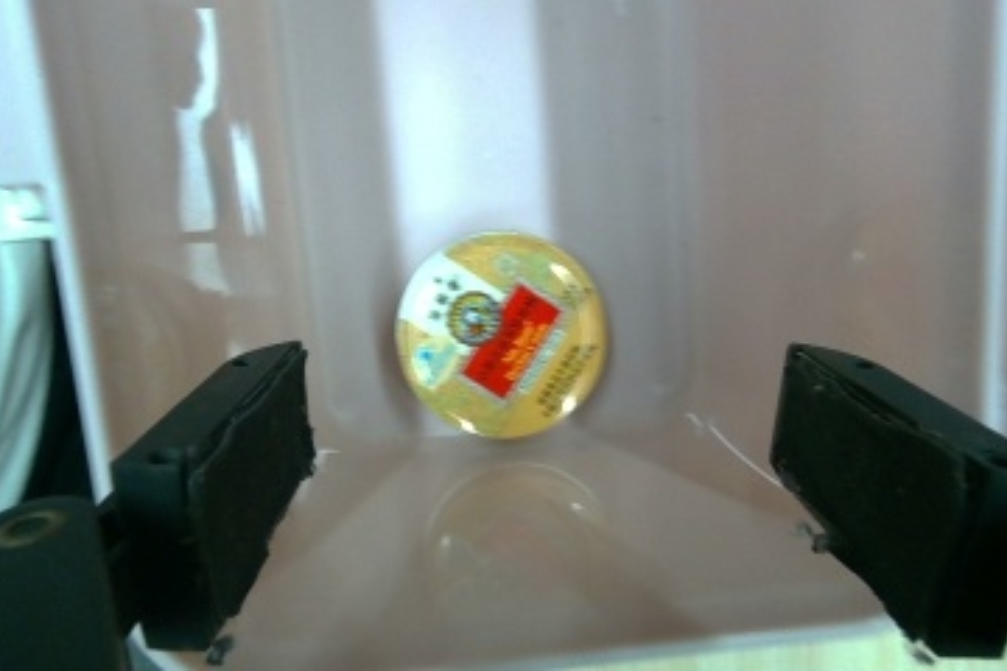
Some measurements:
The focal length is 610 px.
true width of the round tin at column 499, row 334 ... 7 cm
